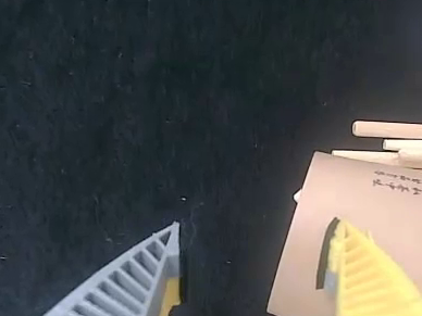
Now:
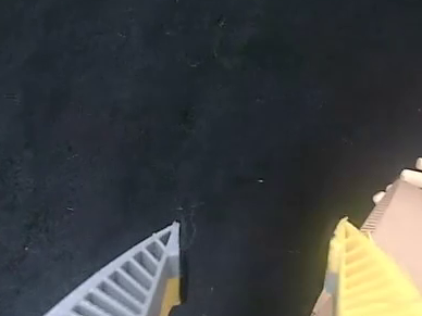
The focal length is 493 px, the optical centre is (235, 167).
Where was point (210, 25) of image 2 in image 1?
[111, 58]
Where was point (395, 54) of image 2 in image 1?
[291, 56]
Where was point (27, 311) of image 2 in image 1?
out of view
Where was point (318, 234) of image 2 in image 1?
[248, 238]
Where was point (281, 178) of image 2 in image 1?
[204, 191]
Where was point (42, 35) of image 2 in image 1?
out of view
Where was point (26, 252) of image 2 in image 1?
out of view
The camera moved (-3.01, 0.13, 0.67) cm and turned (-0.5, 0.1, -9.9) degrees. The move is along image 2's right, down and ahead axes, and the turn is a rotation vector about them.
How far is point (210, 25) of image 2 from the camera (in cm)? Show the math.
Match in image 1: (111, 58)
Lens distortion: small
Without the rotation = (111, 58) rotated by (0.5, -0.1, 9.9) degrees = (131, 34)
Shift in x = 131 - 210 = -79 px
Pixels from centre = 131 - 235 = -104 px
Depth = (focal length * move right - pixels from centre * move ahead) / shift = (493 * (-3.01) - (-104) * 0.67) / (-79) = (-1483.93 - (-69.68)) / (-79) = -1414.25 / (-79) = 17.9 cm
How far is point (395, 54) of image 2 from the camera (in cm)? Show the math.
Match in image 1: (291, 56)
Lens distortion: small
Without the rotation = (291, 56) rotated by (0.5, -0.1, 9.9) degrees = (309, 63)
Shift in x = 309 - 395 = -86 px
Pixels from centre = 309 - 235 = 74 px
Depth = (focal length * move right - pixels from centre * move ahead) / shift = (493 * (-3.01) - 74 * 0.67) / (-86) = (-1483.93 - 49.58) / (-86) = -1533.51 / (-86) = 17.8 cm
